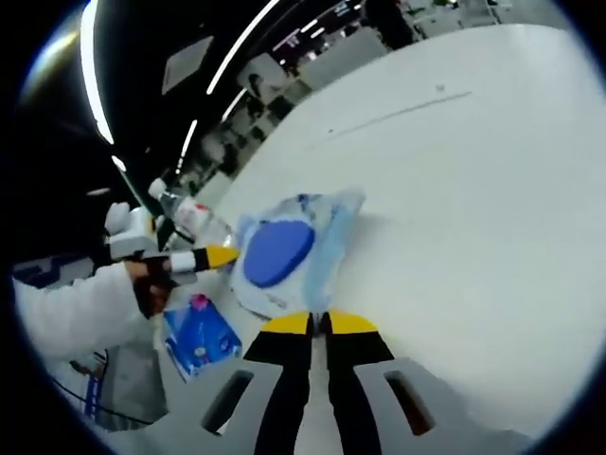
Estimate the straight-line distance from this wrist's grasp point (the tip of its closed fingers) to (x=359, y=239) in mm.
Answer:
51

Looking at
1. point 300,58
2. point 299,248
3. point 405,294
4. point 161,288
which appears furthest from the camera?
point 300,58

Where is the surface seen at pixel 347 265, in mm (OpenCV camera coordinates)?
(23, 30, 137)

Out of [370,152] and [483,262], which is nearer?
[483,262]

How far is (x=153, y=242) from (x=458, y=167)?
0.332 metres

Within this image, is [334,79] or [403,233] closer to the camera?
[403,233]

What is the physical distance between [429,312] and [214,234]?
324 mm

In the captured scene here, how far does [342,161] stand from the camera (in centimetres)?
23.1

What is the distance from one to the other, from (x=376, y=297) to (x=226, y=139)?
4911mm

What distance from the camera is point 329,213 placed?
0.517 feet

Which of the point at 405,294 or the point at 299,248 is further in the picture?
the point at 299,248

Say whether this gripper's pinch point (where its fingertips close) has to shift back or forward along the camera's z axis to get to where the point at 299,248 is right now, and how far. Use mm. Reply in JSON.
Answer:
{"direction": "forward", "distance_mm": 36}

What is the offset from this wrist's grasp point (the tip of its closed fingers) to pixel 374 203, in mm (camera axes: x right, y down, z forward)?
(37, -71, 27)

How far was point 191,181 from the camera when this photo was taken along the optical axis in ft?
13.753

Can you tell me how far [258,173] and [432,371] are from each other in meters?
0.506

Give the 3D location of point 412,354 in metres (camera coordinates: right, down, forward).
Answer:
(0.048, 0.065, 0.074)

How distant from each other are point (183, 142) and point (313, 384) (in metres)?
5.243

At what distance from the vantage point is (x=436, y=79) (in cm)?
20.0

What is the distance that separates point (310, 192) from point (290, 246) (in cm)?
8.6

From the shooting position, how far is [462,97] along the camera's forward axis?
144 millimetres

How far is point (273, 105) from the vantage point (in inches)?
118.58

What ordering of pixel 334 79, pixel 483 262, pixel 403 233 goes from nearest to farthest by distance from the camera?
1. pixel 483 262
2. pixel 403 233
3. pixel 334 79

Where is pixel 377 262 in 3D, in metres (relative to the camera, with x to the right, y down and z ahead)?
(0.040, 0.025, 0.123)

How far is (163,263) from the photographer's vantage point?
0.182 m

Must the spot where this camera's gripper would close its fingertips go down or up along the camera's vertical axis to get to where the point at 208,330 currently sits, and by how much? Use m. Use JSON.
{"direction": "down", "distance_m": 0.063}

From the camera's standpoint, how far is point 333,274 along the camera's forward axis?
0.131 m

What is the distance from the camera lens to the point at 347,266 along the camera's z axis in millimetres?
137
